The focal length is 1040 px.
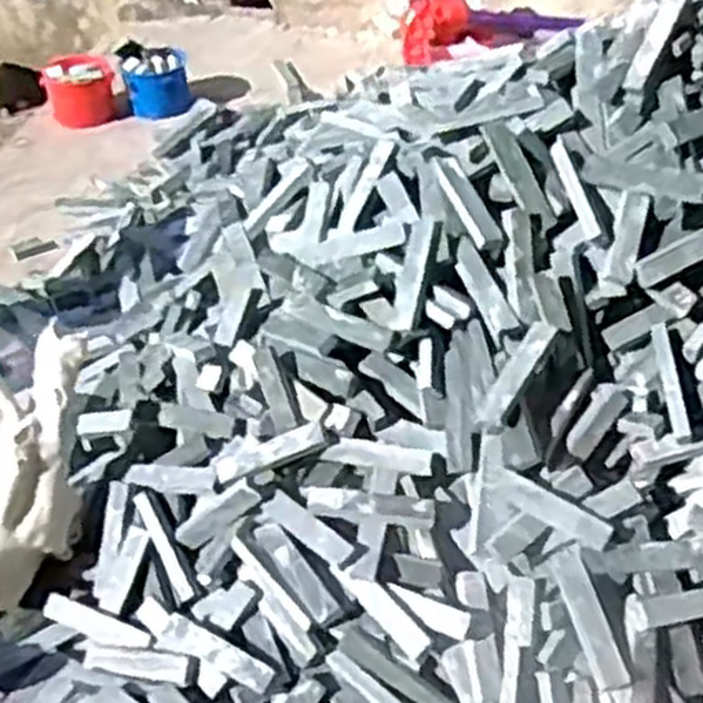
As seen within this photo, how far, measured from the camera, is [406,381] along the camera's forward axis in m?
0.549

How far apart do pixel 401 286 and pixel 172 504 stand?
16.7 centimetres

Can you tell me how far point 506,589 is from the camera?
1.648 ft

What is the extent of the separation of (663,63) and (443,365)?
19.0 centimetres

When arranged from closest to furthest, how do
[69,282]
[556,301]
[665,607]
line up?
[665,607]
[556,301]
[69,282]

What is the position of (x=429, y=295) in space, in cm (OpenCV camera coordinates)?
(4.0, -2.9, 53.4)

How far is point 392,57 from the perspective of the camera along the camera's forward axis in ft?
3.406

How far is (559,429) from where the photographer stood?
51.5 centimetres

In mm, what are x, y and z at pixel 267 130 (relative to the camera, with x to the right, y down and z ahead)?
(-74, -194, 920)

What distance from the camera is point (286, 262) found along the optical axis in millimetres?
576

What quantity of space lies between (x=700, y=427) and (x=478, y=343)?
11.8 centimetres

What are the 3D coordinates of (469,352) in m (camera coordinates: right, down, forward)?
(0.060, 0.001, 0.528)

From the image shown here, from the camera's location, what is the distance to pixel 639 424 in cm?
52.0

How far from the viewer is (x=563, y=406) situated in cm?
52.2

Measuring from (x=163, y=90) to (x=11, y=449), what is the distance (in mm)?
513

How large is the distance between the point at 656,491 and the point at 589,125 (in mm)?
192

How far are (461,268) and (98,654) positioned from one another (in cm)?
27.1

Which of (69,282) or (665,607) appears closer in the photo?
(665,607)

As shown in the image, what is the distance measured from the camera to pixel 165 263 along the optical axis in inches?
27.82

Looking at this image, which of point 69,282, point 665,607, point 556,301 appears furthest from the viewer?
point 69,282

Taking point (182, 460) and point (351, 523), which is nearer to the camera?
point (351, 523)

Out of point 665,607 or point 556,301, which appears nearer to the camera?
point 665,607

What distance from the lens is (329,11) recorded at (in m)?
1.123
